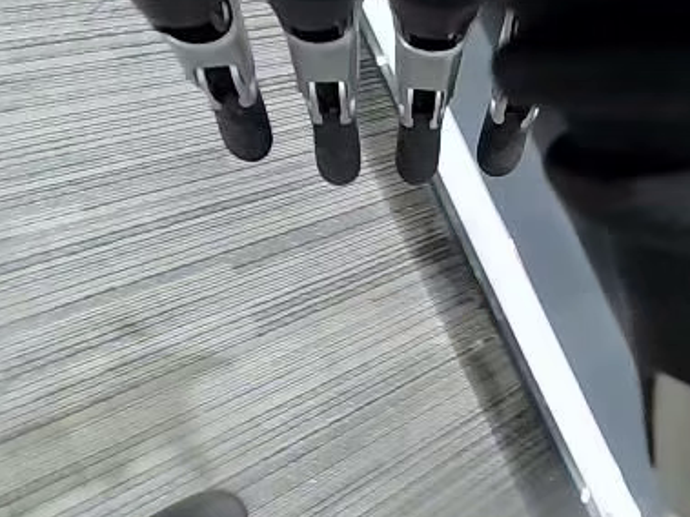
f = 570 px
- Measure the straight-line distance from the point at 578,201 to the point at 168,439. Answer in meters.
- 0.529 m
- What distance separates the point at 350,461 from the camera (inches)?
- 22.2 in
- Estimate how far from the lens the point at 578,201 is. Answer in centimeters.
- 6.1 cm
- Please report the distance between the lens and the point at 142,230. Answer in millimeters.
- 561 mm
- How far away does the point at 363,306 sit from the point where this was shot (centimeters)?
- 60.0 cm
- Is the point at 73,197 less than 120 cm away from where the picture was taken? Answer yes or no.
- yes
